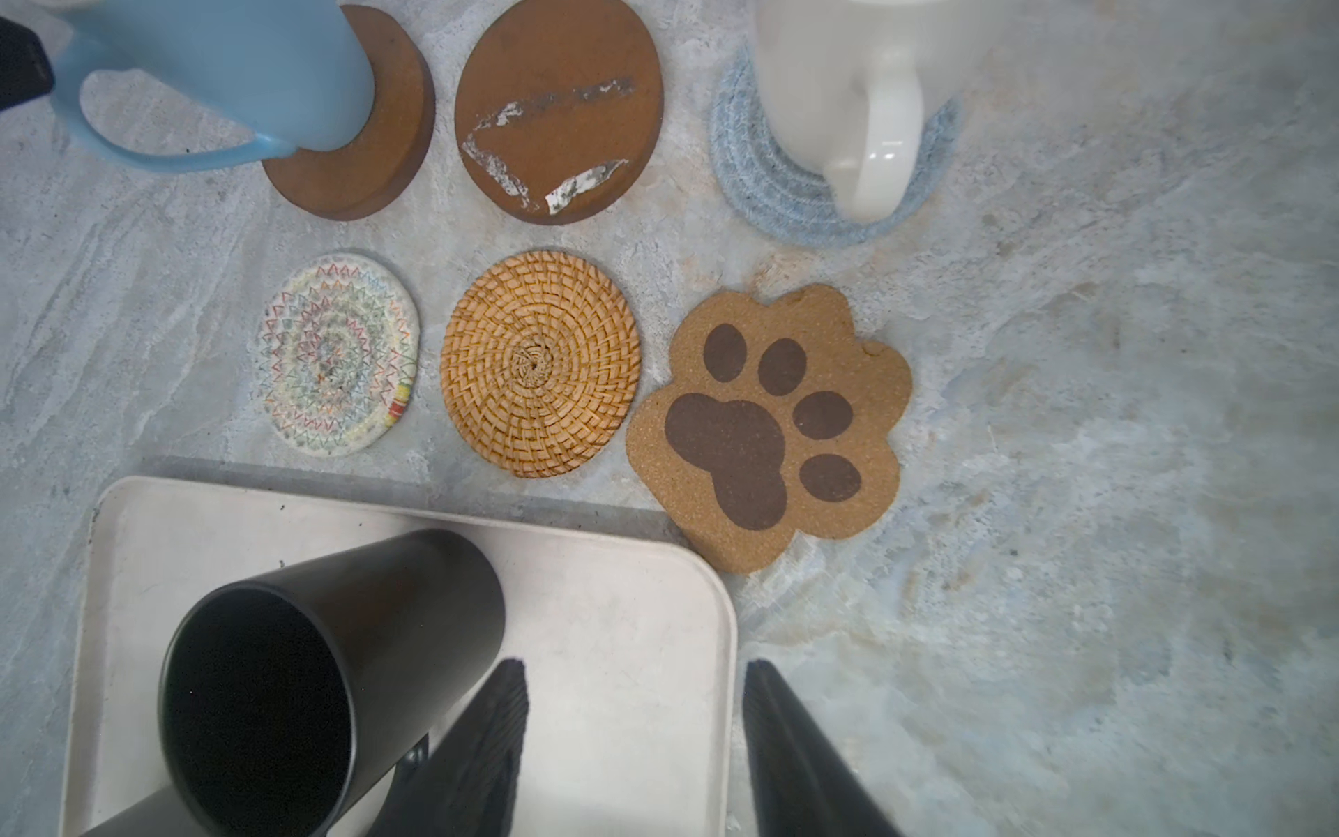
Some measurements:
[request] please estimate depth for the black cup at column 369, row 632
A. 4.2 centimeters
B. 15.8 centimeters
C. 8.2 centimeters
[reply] B.
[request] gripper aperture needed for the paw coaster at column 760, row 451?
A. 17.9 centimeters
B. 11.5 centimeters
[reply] B.
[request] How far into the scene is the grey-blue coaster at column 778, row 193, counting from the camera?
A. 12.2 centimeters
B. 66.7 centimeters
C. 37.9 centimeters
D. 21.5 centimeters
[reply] D.
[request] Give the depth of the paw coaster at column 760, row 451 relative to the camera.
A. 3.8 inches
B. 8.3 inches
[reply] B.
